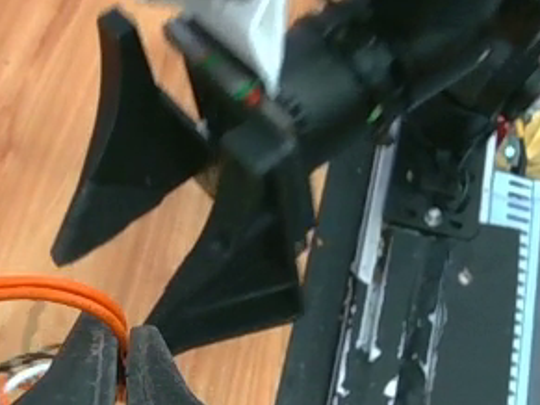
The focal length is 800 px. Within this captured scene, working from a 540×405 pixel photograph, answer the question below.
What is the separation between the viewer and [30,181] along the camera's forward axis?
0.606 m

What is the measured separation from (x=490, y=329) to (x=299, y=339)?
0.138 meters

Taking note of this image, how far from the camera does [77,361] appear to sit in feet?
0.370

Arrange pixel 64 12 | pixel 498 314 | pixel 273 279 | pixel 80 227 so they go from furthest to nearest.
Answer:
pixel 64 12 > pixel 498 314 > pixel 80 227 > pixel 273 279

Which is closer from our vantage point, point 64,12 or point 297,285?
point 297,285

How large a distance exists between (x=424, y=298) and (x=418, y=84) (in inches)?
11.92

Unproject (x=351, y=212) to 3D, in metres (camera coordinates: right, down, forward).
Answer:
(0.060, 0.009, 0.651)

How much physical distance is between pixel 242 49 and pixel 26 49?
43.5 centimetres

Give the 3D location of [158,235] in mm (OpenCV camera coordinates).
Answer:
(-86, 25, 603)

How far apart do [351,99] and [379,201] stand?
0.334m

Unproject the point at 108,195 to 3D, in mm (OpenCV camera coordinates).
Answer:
(-75, -3, 364)

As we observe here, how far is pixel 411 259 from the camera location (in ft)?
2.067

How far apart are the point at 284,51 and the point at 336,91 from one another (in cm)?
2.6

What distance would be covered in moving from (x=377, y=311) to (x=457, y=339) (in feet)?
0.192

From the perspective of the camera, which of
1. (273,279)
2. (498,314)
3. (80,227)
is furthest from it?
(498,314)

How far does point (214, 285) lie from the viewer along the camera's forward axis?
31.4cm

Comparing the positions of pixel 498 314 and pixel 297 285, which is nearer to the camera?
pixel 297 285

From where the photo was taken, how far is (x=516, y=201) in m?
0.671

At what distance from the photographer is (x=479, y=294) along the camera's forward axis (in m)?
0.624

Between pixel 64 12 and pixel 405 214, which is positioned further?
pixel 64 12

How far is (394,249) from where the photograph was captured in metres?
0.632

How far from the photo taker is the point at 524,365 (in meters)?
0.603

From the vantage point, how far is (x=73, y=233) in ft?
1.199
